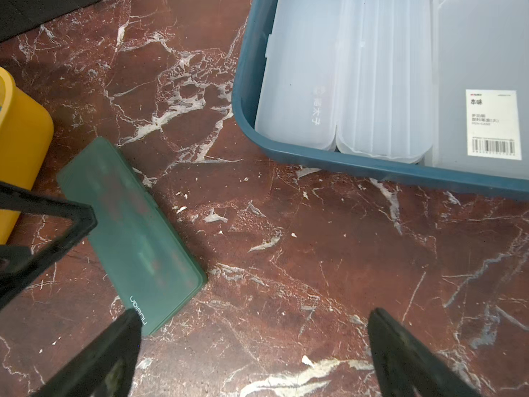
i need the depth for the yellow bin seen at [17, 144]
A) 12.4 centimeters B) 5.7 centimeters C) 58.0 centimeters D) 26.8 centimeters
D
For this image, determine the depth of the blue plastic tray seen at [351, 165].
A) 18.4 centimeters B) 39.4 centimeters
A
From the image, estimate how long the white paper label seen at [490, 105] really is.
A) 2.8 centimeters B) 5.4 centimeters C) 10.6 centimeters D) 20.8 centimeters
B
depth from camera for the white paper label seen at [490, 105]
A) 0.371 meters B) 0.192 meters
B
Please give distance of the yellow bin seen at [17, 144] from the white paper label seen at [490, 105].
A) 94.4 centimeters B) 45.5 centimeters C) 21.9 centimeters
B
